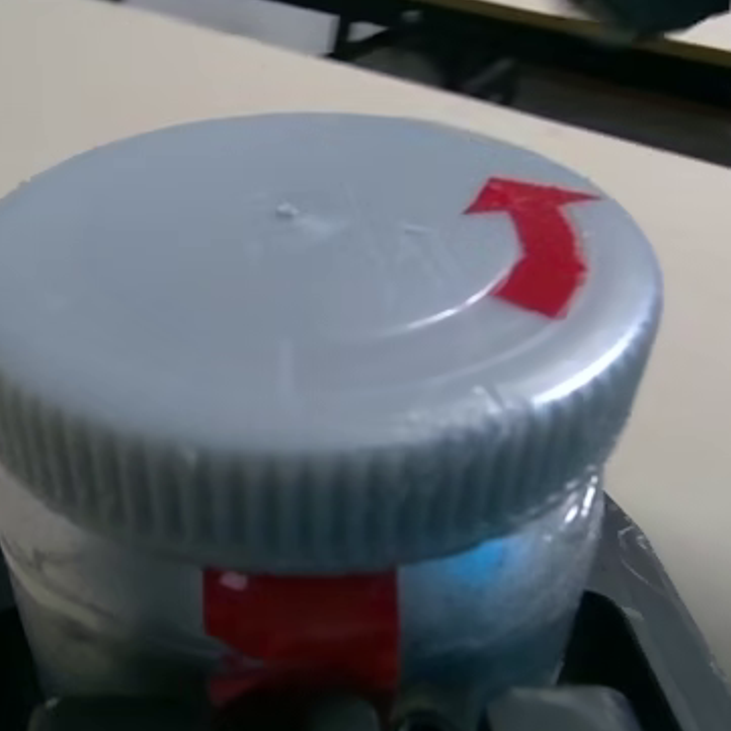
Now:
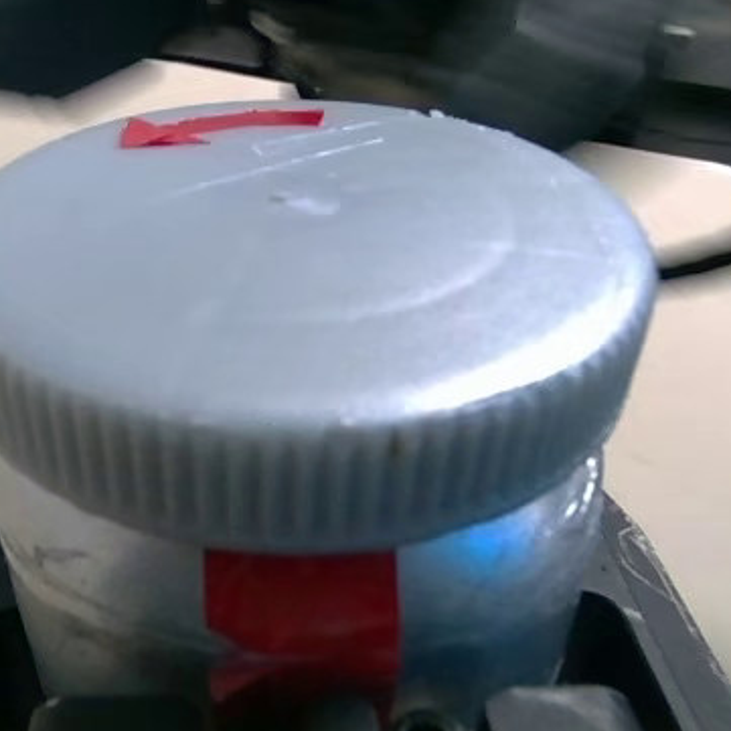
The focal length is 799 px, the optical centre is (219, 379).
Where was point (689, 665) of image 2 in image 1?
on the gripper
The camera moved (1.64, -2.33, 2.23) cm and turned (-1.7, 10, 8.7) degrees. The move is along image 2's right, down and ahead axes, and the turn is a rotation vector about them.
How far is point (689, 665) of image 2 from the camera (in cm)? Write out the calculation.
Match in image 1: it moves with the camera, so can't triangulate
Estimated depth ≈ 7.1 cm
